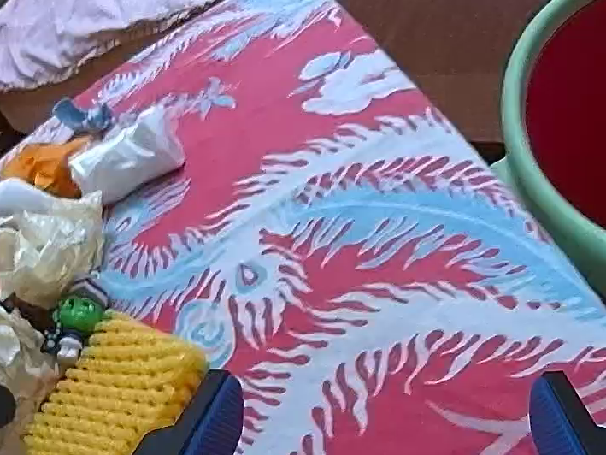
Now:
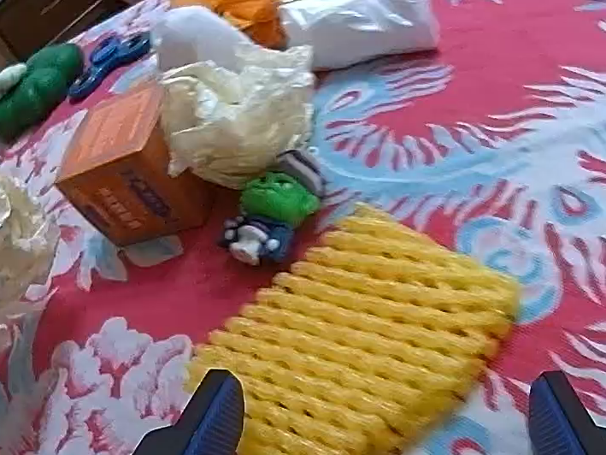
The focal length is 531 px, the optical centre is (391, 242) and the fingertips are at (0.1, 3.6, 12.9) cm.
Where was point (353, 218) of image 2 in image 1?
[104, 322]
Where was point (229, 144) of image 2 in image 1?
[33, 283]
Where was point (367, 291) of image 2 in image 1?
[111, 371]
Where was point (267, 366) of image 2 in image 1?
[61, 430]
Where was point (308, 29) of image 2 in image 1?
[88, 177]
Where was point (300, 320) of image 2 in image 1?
[77, 397]
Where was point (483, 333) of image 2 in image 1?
[172, 386]
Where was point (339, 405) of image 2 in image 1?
[96, 448]
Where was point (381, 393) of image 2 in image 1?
[117, 436]
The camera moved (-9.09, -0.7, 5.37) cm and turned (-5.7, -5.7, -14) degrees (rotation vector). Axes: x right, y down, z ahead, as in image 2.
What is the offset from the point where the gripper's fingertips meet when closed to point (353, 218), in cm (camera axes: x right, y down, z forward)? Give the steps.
Match in image 1: (104, 322)
Lens distortion: too large to triangulate
Depth by eye ≈ 15.9 cm
Right of the camera = (x - centre x) × depth / focal length = (353 - 391) × 15.9 / 531 = -1.1 cm
Down from the camera = (y - centre y) × depth / focal length = (218 - 242) × 15.9 / 531 = -0.7 cm
Offset = (right, down, depth) - fingertips = (-1.1, -0.7, 15.9) - (0.1, 3.6, 12.9) = (-1.2, -4.3, 3.0) cm
Between the fingers? no
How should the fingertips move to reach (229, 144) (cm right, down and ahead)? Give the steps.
Match in image 1: (33, 283)
Lens distortion: too large to triangulate
Depth by eye ≈ 15.6 cm
Right of the camera ≈ -5.0 cm
Down from the camera ≈ -3.0 cm
Offset = (right, down, depth) - fingertips = (-5.0, -3.0, 15.6) - (0.1, 3.6, 12.9) = (-5.1, -6.6, 2.7) cm
Between the fingers? no
